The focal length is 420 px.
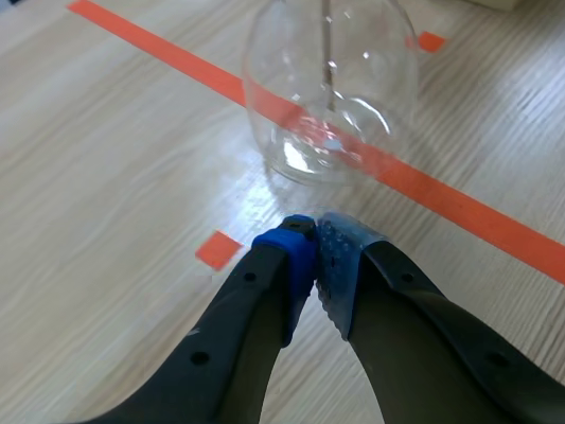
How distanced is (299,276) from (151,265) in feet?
0.481

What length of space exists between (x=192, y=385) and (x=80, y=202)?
241mm

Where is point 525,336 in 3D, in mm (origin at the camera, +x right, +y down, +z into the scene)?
(111, 57, 188)

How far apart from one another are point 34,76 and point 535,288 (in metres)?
0.399

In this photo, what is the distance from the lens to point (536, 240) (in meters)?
0.211

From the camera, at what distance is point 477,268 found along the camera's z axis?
0.208 meters

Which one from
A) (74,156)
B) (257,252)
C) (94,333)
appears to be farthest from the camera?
(74,156)

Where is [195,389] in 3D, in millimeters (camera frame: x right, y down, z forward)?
(-13, 27, 62)

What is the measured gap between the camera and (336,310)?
0.387 feet

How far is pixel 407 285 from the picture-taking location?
0.294 feet

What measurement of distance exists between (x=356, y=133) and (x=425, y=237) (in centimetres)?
8.3

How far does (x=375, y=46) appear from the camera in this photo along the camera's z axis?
0.188 m

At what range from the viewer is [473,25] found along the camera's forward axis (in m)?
0.306

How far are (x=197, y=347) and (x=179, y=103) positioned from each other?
0.265 m

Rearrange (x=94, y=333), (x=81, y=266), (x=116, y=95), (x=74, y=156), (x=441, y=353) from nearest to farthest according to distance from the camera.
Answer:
(x=441, y=353) → (x=94, y=333) → (x=81, y=266) → (x=74, y=156) → (x=116, y=95)

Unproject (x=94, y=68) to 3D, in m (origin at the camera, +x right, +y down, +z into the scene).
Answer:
(-0.157, -0.120, 0.347)

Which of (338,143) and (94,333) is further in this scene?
(338,143)

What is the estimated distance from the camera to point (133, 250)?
0.245 meters

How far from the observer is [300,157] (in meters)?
0.254

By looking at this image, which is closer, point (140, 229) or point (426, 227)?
point (426, 227)

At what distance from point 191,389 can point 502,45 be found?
319mm

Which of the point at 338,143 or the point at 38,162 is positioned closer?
the point at 338,143

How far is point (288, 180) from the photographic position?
25.5 centimetres
